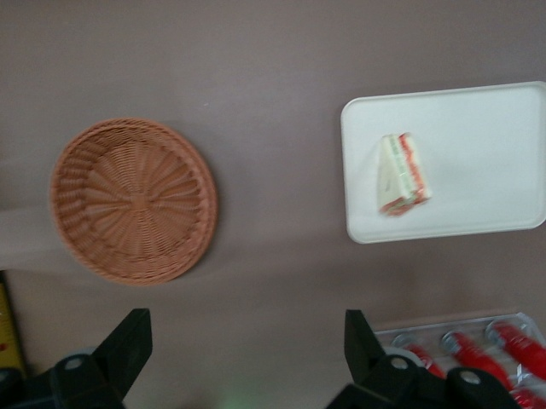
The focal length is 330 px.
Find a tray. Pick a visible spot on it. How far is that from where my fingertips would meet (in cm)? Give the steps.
Where the fingertips would meet: at (250, 314), depth: about 16.3 cm
Tray: at (477, 129), depth: about 59.7 cm
Forward = object depth - fingertip depth = 59.7 - 16.3 = 43.4 cm
Right of the fingertips: about 37.9 cm
Down from the fingertips: about -19.8 cm
Total distance = sqrt(forward^2 + right^2 + down^2) = sqrt(43.4^2 + 37.9^2 + (-19.8)^2) = 60.9 cm
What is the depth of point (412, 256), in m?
0.637
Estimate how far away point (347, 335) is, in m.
0.141
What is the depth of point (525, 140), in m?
0.600
